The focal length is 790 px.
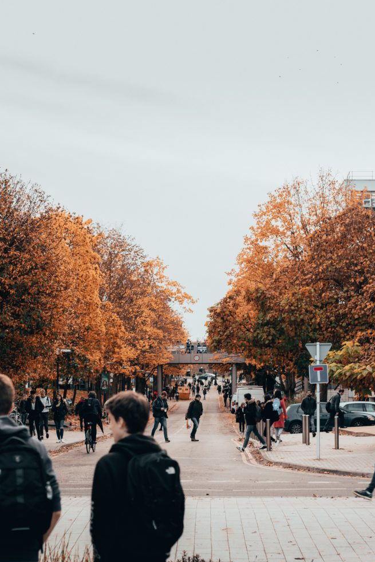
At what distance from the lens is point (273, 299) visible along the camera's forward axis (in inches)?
1368

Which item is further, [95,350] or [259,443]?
[95,350]

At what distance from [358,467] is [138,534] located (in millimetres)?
15413

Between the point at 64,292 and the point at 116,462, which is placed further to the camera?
the point at 64,292

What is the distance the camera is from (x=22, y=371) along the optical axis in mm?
27047

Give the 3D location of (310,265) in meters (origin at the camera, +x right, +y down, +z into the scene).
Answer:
(5.08, -0.63, 32.45)

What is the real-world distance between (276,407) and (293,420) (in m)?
9.05

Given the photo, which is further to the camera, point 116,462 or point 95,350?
point 95,350

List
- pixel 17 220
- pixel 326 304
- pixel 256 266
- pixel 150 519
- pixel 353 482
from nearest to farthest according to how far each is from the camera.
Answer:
pixel 150 519 → pixel 353 482 → pixel 17 220 → pixel 326 304 → pixel 256 266

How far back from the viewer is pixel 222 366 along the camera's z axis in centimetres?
7193

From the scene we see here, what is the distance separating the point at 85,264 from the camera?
33.7 meters

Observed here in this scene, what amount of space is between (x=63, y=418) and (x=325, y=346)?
9.94 metres

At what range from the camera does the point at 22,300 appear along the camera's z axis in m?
24.1

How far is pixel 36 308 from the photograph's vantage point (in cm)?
2438

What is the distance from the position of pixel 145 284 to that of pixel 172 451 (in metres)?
28.2

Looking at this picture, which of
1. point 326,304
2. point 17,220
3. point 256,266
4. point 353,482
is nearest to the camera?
point 353,482

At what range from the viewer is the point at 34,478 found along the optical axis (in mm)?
3706

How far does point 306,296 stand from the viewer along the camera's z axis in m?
32.3

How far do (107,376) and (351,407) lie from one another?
17.3 m

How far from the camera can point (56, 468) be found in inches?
716

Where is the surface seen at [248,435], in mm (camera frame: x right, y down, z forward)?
(1760, 4490, 22774)

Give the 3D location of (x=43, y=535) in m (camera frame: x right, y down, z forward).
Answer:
(-0.70, 1.25, 3.83)

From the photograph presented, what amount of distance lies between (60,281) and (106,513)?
72.3ft
